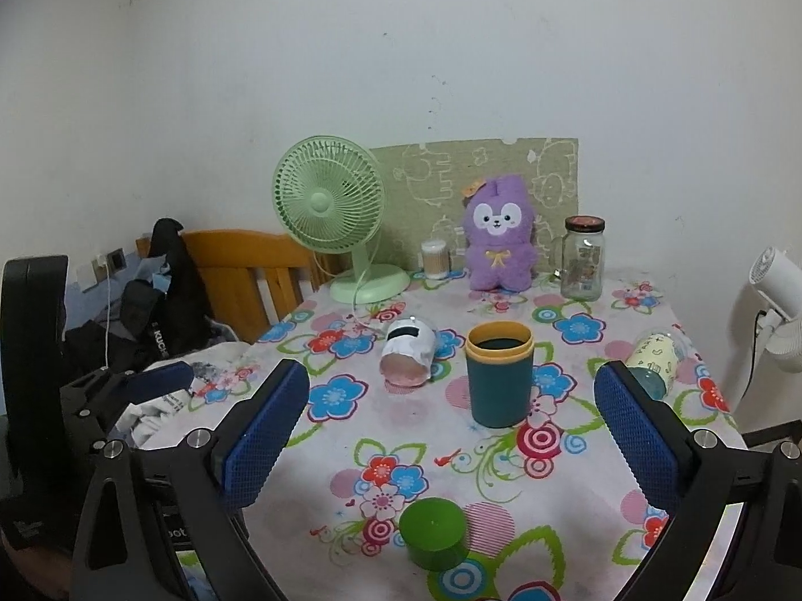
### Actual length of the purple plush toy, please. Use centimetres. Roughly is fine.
22 cm

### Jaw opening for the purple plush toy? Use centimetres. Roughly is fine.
12 cm

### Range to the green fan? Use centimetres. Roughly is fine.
56 cm

